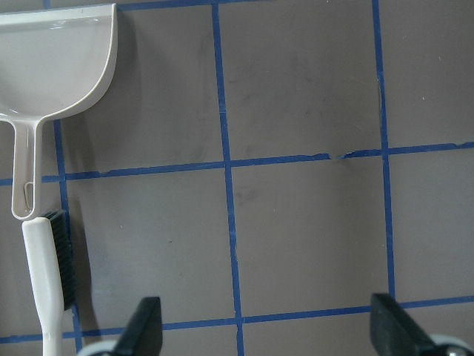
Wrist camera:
Need the handle seen at (28, 133)'s length.
=> 130 mm.
distance camera the handle seen at (28, 133)
=> 451 mm.
